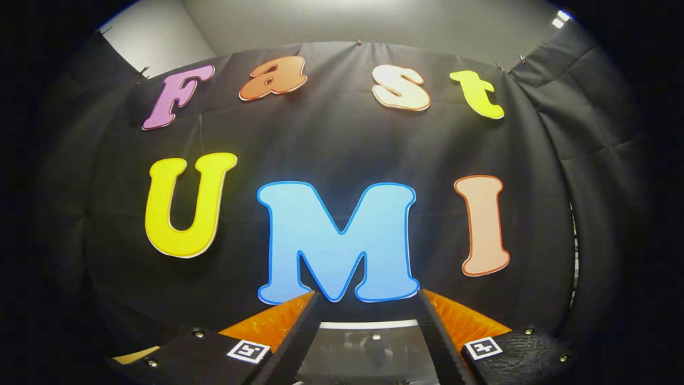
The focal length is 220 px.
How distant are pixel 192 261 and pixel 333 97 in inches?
21.97

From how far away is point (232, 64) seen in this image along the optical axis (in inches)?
21.51

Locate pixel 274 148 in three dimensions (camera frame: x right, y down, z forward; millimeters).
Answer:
(-155, -114, 464)

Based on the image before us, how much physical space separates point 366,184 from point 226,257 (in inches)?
13.48

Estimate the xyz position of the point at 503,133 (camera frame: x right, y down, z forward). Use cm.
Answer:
(47.2, -21.0, 49.1)

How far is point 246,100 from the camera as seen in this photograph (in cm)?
50.6

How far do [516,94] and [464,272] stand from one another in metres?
0.72

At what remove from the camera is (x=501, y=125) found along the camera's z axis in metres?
0.50

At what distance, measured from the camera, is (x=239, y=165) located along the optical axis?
447 millimetres

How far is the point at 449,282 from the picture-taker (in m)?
0.39

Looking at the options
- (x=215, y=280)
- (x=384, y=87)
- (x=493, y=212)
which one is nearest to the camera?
(x=215, y=280)

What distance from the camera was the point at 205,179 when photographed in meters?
0.43

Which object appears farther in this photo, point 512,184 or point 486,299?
point 512,184

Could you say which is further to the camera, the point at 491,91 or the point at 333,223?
the point at 491,91

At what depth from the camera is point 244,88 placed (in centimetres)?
52.1

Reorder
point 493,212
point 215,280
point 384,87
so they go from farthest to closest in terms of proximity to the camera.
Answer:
point 384,87
point 493,212
point 215,280

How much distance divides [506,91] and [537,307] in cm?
82.4

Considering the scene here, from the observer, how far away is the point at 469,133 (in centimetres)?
48.9

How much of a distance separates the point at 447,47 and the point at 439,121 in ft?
1.60

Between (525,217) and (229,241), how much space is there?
737mm

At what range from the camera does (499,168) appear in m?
0.47

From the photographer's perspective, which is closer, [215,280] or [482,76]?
[215,280]

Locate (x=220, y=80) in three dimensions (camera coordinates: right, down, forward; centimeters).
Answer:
(-40.4, -40.5, 52.1)
